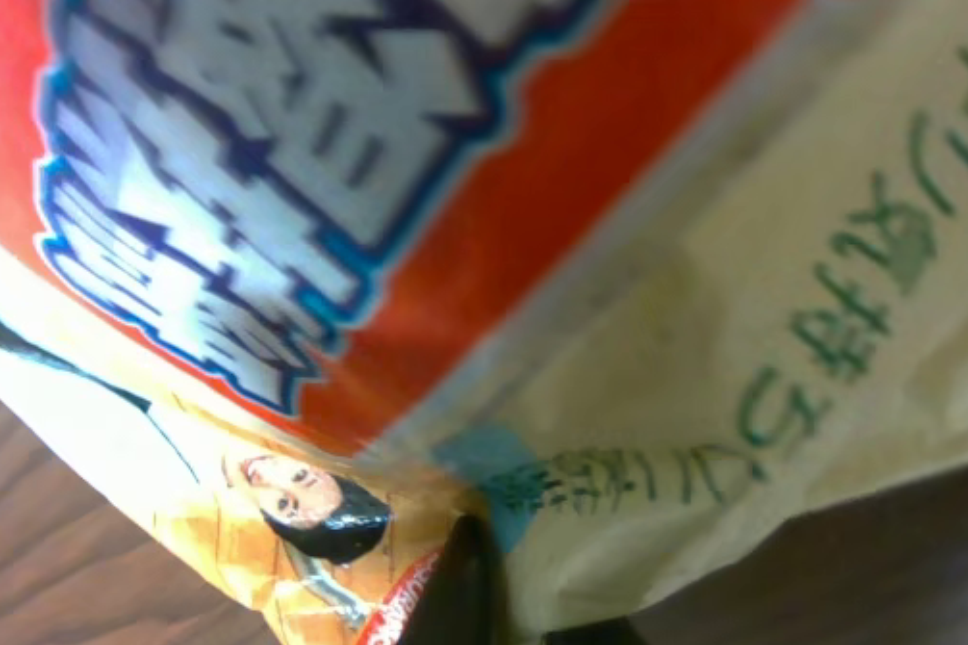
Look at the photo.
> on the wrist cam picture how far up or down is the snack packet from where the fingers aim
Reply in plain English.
A correction of 4.1 centimeters up.
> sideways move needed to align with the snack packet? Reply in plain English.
Approximately 2.5 centimeters right.
